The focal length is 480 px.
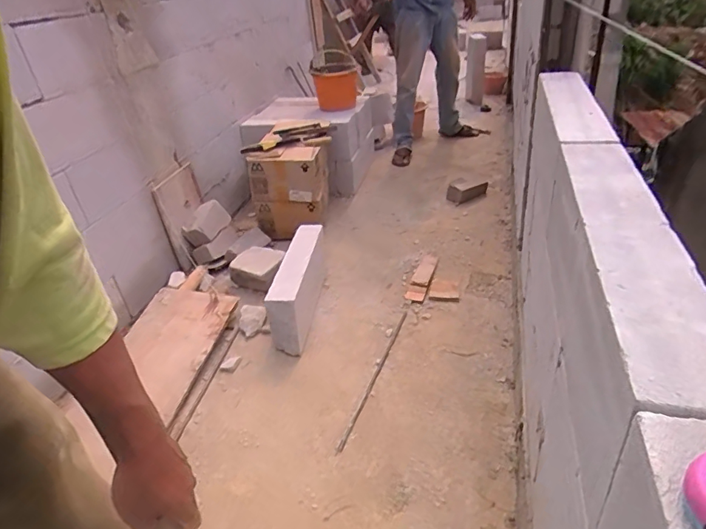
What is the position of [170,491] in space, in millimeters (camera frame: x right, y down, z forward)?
(-199, 247, 519)

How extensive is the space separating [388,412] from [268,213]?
122.6 centimetres

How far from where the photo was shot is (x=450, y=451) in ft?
4.22

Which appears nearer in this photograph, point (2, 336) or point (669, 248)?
point (2, 336)

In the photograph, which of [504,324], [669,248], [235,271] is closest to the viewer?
[669,248]

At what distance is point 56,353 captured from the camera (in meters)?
0.44

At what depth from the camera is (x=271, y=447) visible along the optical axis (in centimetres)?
135.2

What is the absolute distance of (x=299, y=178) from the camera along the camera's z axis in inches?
87.39

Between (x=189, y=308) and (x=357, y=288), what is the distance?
0.68 metres

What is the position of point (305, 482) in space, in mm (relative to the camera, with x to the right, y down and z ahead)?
(-126, 572, 1251)

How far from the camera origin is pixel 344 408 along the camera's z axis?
1.48 metres

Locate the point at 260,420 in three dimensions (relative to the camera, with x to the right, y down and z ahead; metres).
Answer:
(-0.280, 0.472, 1.446)

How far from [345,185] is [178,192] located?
1009mm

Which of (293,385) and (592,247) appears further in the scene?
(293,385)

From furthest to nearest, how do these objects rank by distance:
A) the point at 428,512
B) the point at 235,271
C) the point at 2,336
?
1. the point at 235,271
2. the point at 428,512
3. the point at 2,336

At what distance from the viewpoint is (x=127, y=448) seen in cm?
49.3

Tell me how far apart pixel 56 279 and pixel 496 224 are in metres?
2.24

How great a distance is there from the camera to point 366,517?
1152 mm

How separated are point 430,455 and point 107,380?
3.291 ft

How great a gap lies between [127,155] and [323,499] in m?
1.33

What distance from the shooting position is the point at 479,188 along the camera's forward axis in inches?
110.09

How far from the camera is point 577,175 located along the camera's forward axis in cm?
73.4
